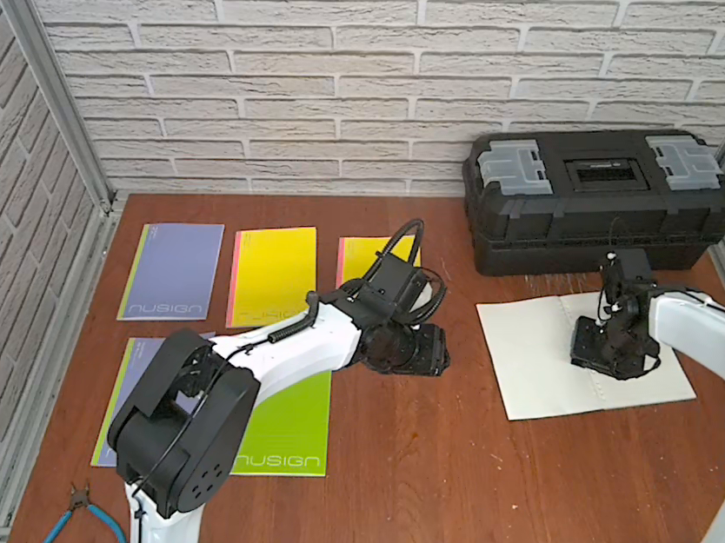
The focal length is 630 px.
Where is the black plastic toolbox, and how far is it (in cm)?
(555, 201), 99.0 cm
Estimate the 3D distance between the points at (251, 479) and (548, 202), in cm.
61.0
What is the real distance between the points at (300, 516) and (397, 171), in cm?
65.8
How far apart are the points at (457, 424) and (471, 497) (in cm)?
10.9
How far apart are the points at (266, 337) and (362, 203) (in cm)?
67.4
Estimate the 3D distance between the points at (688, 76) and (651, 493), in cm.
68.0
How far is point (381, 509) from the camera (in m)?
0.862
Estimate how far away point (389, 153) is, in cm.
119.7
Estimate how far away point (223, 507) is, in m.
0.859
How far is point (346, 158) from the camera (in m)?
1.206
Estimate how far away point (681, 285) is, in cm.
75.0
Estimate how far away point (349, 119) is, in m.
1.137
